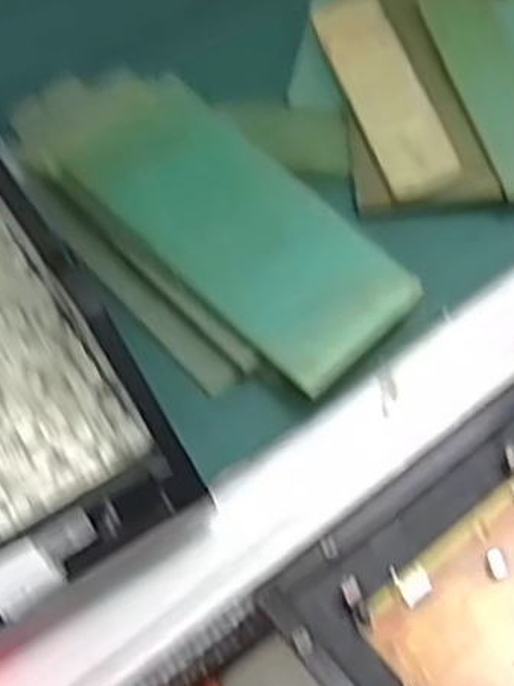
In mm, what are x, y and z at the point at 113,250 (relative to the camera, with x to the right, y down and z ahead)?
(-74, -48, 482)

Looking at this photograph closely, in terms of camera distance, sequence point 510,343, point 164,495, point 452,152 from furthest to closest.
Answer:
point 452,152, point 510,343, point 164,495

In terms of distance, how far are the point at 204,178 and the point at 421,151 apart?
122mm

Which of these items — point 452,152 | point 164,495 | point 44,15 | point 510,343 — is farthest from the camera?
point 44,15

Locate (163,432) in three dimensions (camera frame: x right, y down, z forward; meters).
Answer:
(-0.038, 0.037, 0.369)

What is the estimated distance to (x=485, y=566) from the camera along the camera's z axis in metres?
0.392

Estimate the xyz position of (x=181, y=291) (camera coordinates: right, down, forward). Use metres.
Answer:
(-0.037, -0.025, 0.460)

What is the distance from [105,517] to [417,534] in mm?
142

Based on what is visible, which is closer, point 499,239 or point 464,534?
point 464,534

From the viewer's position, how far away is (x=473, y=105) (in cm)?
50.0

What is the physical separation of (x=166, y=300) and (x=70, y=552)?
5.83 inches

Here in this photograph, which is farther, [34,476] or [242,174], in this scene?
[242,174]

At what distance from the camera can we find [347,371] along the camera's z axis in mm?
436

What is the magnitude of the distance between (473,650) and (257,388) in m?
0.164

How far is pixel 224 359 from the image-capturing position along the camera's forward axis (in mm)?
450

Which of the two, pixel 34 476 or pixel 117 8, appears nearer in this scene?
pixel 34 476

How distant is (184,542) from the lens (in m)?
0.411

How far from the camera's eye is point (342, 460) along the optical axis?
0.423 m

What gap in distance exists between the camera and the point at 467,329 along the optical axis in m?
0.452

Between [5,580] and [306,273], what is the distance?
0.641 feet

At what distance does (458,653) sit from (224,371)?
17.6 cm

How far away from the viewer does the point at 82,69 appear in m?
0.771

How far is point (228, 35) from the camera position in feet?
2.621
